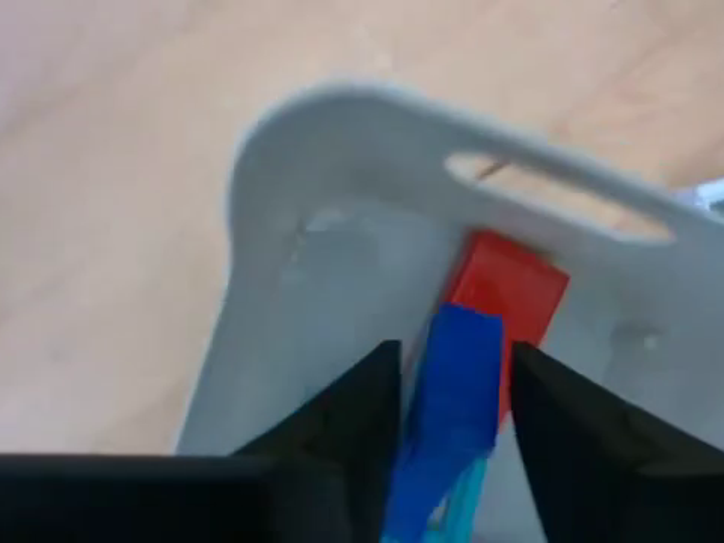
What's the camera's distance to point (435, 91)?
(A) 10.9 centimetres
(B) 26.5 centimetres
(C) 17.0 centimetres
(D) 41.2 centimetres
C

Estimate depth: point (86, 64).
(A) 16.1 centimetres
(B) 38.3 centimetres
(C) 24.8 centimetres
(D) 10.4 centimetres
A

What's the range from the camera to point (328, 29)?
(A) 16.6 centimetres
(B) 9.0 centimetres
A

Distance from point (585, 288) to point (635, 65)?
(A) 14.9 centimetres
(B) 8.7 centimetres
B

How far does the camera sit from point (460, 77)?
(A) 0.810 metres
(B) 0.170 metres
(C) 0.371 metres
B

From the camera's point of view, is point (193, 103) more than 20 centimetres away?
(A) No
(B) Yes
A

